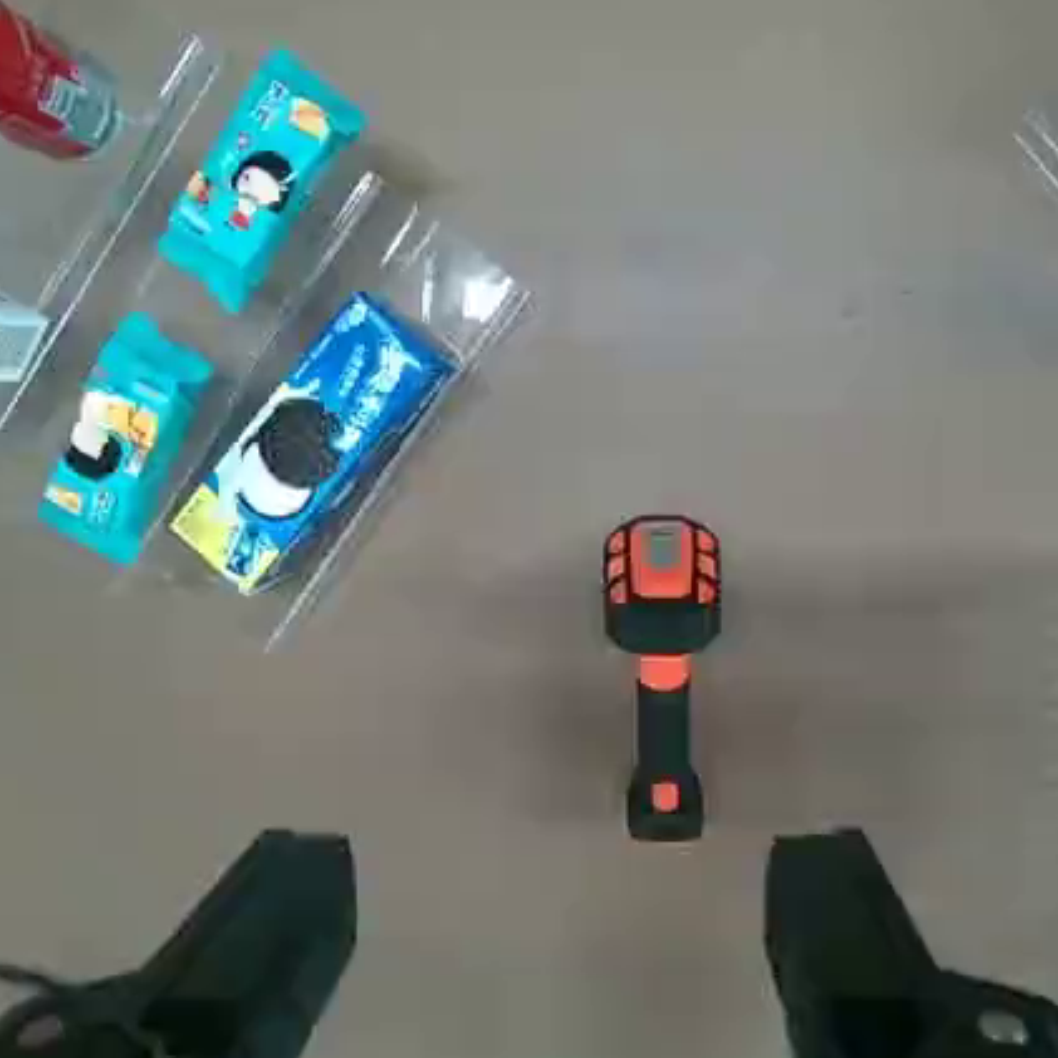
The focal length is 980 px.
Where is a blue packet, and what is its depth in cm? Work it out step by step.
Position in the image: (332, 420)
Edge pixels: (216, 567), (408, 328)
Apparent span = √((408 - 216)² + (567 - 328)²) = 307 px
Actual span ≈ 17.8 cm
Depth = focal length × actual span / apparent span = 980 × 17.8 / 307 = 56.8 cm
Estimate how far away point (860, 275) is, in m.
0.61
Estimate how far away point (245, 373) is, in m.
0.55
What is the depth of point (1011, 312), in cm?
60.9
